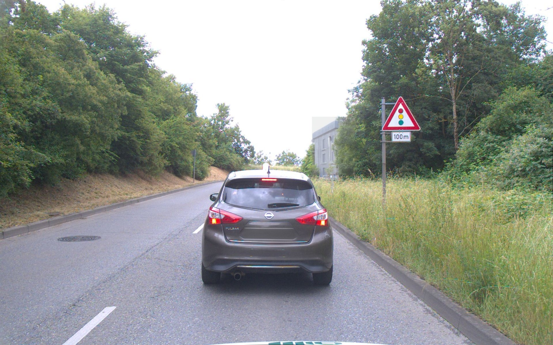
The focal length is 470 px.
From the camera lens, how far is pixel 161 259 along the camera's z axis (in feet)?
26.3

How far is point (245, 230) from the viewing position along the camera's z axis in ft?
18.9

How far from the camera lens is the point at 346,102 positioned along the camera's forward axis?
47.8m

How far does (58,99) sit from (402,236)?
37.3 ft

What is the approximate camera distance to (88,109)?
1539 centimetres

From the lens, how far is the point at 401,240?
794cm

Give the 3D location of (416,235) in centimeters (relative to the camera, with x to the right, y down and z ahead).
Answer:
(212, 97, 727)

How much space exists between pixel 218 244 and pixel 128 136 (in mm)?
20337

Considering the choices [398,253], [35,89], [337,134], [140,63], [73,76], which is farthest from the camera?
[140,63]

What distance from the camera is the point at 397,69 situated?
29511mm

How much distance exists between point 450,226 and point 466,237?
693 mm

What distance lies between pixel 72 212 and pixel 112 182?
34.5 ft

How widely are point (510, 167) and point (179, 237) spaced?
37.7ft

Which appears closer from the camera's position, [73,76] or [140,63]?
[73,76]

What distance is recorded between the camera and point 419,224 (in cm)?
751

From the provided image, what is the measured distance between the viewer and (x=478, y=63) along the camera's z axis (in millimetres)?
30782

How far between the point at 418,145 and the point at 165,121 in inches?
804

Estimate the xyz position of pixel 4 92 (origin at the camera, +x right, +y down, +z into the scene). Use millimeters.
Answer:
(-7226, -1930, 12146)

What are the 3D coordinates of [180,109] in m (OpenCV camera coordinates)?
(-7.86, -4.51, 36.34)

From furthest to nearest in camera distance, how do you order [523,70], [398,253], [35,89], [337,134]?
1. [523,70]
2. [337,134]
3. [35,89]
4. [398,253]

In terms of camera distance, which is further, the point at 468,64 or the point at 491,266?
the point at 468,64

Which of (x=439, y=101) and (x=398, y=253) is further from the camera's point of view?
(x=439, y=101)

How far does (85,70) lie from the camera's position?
16.7m
